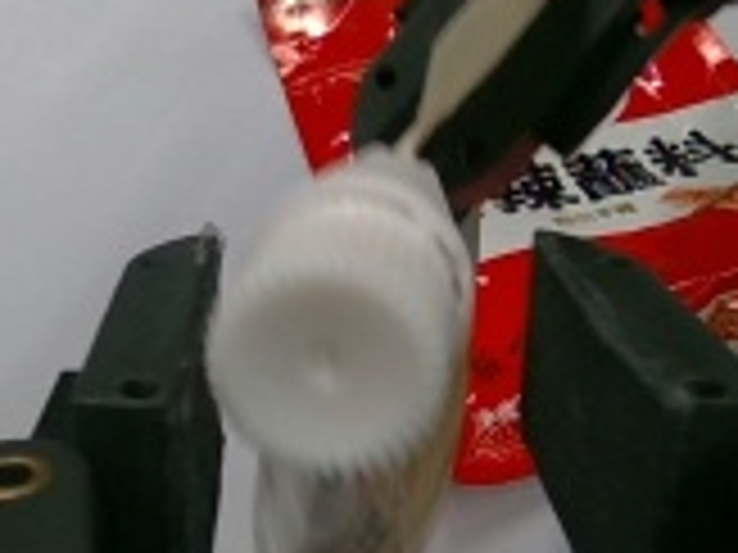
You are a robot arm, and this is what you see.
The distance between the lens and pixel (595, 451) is 0.09 m.
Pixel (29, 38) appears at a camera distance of 0.38 m.
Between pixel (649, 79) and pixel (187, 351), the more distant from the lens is pixel (649, 79).
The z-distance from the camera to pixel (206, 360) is 0.09 m.
